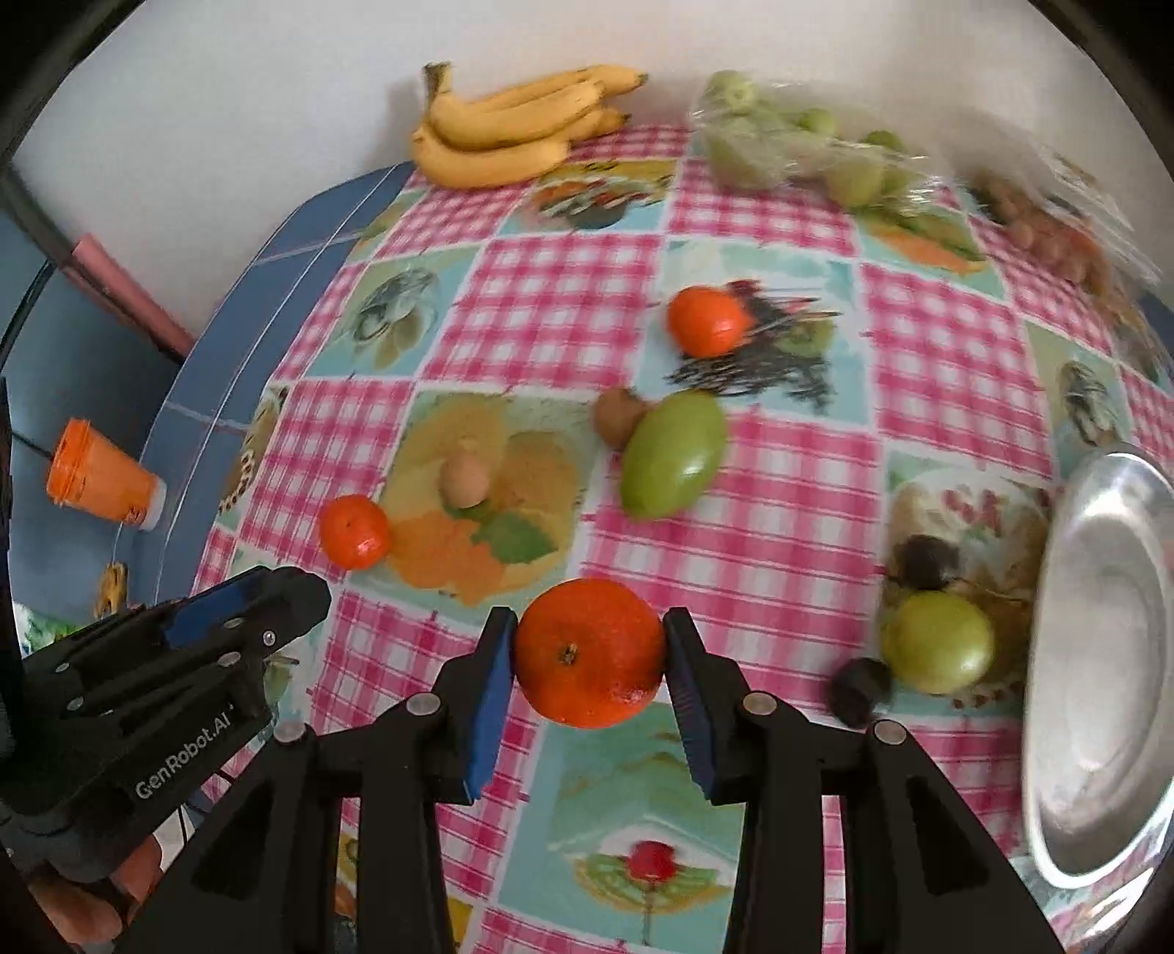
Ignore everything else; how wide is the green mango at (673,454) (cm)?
Around 3.5 cm
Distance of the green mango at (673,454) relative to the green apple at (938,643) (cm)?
Around 12.0 cm
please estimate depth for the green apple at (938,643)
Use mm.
Around 114 mm
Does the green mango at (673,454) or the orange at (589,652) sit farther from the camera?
The green mango
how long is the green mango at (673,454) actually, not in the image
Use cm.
Around 5.5 cm
